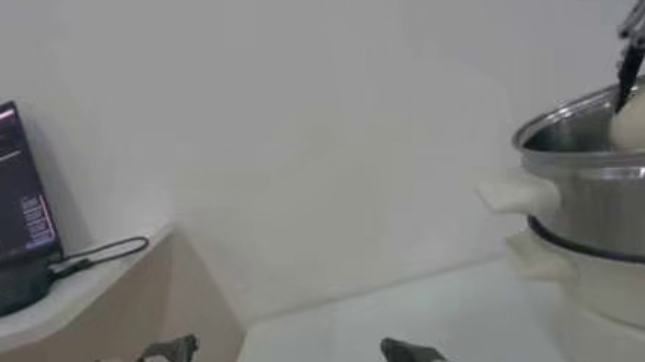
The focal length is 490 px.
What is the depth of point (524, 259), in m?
0.396
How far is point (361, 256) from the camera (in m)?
0.729
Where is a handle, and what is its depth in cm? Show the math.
Pixel: (517, 192)
Edges: (476, 188), (559, 195)
Apparent size = √((559 − 476)² + (195 − 188)²) = 83 px
Actual size ≈ 6.3 cm
Depth = focal length × actual size ÷ apparent size = 490 × 6.3 ÷ 83 = 37.2 cm
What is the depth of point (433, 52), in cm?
64.1
